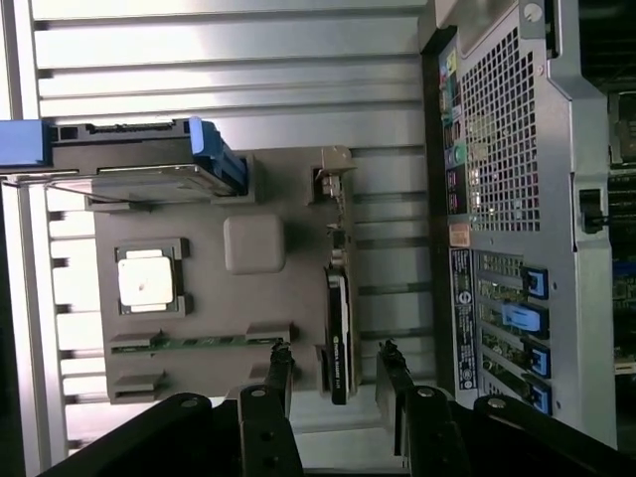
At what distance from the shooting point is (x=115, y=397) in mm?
306

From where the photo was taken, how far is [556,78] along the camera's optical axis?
0.183 m

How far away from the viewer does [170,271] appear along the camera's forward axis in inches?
12.28

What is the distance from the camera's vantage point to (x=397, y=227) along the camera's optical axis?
1.114 ft

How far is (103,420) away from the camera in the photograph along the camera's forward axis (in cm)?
33.8

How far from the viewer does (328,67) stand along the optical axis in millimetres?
332

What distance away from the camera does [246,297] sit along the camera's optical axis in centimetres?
33.1

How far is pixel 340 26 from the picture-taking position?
1.085 feet

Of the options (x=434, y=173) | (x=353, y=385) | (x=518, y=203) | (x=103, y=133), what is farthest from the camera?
(x=434, y=173)

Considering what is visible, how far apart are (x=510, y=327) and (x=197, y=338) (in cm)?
23.6

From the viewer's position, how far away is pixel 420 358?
1.125ft

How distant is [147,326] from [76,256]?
0.087 metres

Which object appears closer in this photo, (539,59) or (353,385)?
(539,59)

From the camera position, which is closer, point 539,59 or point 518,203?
point 539,59

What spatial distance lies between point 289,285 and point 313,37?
0.696 ft

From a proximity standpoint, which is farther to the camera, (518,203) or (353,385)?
(353,385)

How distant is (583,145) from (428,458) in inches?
6.29

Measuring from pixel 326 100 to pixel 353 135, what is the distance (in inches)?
1.47

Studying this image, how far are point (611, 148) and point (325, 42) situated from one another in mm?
253

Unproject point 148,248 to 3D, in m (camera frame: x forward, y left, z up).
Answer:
(0.313, 0.135, -0.005)

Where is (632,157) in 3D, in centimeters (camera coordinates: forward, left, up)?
(32.1, -26.2, 7.1)

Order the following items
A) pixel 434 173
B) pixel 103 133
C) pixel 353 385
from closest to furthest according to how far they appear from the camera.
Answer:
pixel 103 133, pixel 353 385, pixel 434 173

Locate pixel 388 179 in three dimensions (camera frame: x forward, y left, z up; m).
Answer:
(0.337, -0.061, 0.055)
